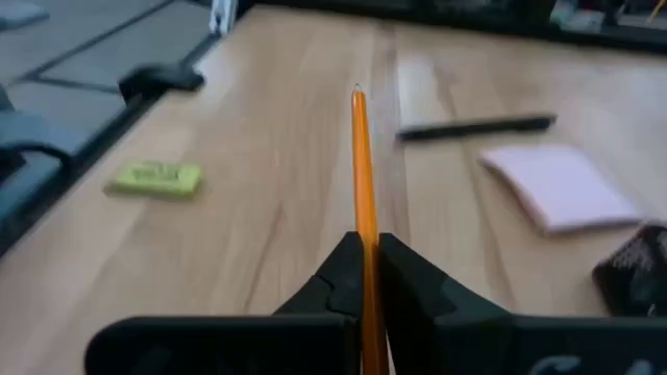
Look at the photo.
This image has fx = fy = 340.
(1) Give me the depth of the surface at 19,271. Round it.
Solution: It's about 0.14 meters away.
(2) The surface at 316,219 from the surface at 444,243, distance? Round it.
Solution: Approximately 0.07 meters.
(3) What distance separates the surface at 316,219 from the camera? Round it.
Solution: Maybe 0.18 meters.
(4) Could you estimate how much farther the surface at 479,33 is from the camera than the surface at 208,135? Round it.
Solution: 0.20 meters farther.
